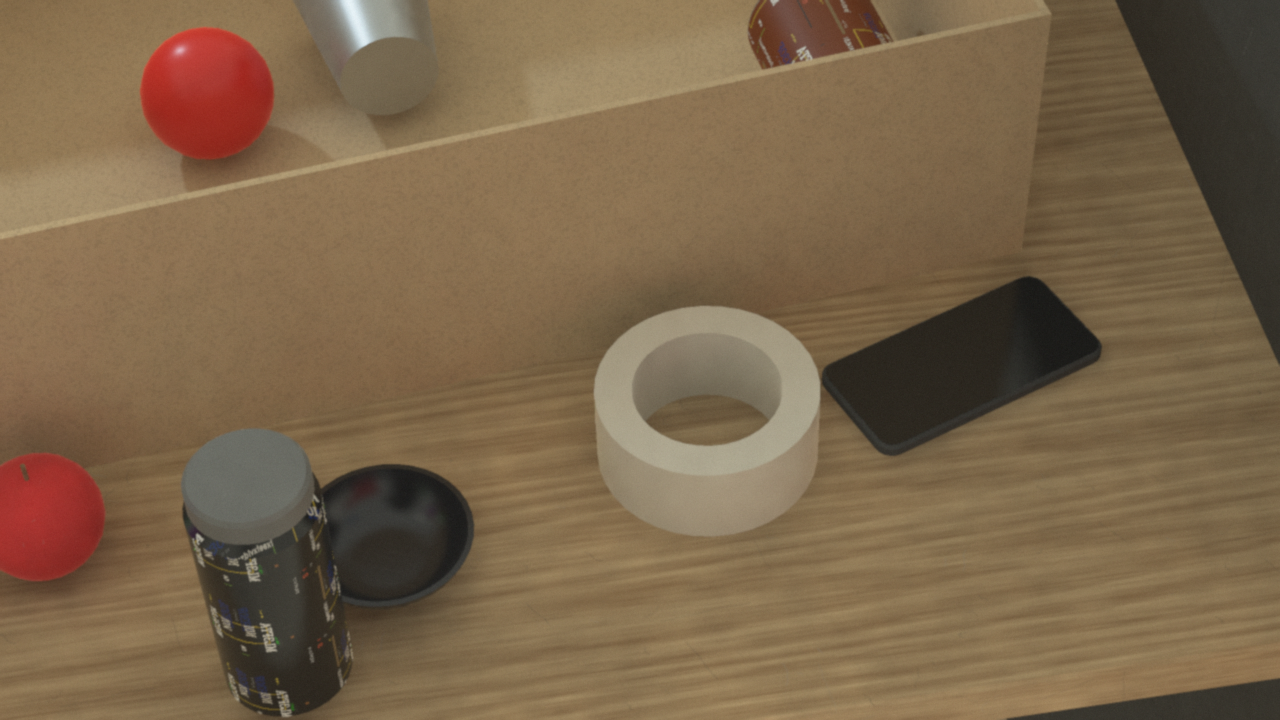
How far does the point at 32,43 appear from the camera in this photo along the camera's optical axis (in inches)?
58.71

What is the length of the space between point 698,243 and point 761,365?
7.4 cm

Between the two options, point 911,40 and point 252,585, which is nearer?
point 252,585

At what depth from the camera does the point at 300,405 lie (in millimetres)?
1278

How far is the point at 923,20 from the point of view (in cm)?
141.5

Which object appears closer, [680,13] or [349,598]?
[349,598]

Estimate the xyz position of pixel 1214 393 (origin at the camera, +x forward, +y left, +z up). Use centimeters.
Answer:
(128.1, -30.1, -1.8)

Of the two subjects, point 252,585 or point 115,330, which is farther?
point 115,330

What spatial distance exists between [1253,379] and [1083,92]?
0.236m

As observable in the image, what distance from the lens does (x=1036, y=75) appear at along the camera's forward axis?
4.123 feet

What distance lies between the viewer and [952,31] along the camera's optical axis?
1.221 meters

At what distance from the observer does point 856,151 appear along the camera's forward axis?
125.9 cm

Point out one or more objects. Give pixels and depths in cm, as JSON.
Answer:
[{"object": "bowl", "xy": [396, 534], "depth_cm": 122.7}, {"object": "phone", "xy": [960, 365], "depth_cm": 128.7}]

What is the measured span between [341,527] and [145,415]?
0.120 meters

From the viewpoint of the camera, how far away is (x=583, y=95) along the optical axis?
1.446 metres

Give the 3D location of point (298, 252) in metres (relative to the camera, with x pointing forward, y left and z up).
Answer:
(1.199, 0.168, 0.053)

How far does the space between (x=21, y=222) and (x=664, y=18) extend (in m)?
0.403

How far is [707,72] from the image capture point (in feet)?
4.780
